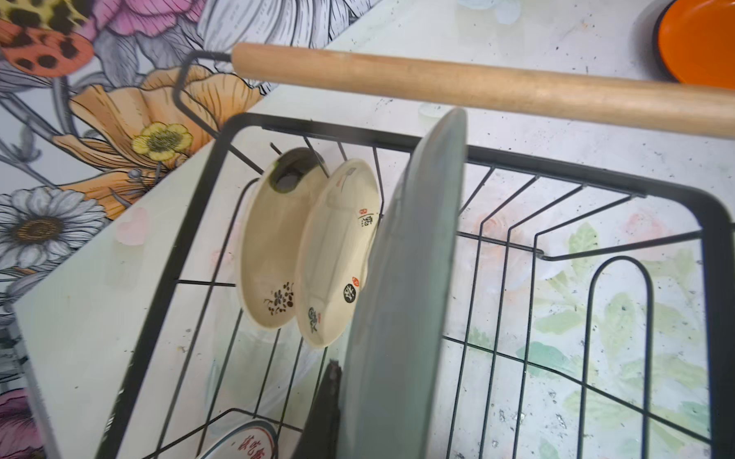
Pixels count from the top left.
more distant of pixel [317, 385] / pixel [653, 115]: pixel [317, 385]
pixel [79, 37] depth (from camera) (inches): 9
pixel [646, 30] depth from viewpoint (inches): 13
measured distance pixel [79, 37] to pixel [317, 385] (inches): 15
